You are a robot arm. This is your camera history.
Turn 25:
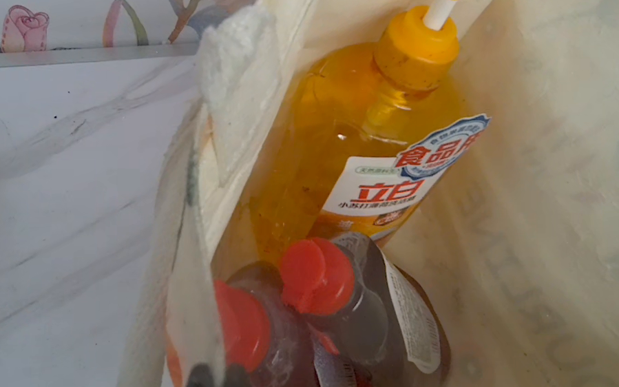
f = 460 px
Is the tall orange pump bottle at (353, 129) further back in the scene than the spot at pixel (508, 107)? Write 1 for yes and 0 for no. 0
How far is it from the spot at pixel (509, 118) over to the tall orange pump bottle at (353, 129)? 4.0 in
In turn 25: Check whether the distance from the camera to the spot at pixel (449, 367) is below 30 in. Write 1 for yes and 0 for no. 1
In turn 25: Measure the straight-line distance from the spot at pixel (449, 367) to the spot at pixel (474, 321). 1.3 in
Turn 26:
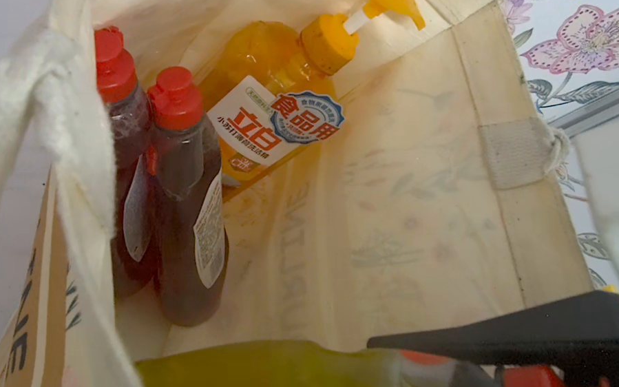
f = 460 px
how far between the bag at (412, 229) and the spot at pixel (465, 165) 2.0 in
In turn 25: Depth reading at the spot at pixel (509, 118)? 11.0 in
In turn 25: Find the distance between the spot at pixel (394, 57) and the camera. 8.5 in
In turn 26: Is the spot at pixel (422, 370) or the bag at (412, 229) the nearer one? the spot at pixel (422, 370)
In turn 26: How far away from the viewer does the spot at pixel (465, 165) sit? 12.3 in
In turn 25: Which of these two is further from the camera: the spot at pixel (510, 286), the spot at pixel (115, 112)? the spot at pixel (115, 112)
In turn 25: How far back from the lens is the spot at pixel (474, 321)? 12.9 in
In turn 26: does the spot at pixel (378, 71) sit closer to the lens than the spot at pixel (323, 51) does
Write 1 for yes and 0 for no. 0
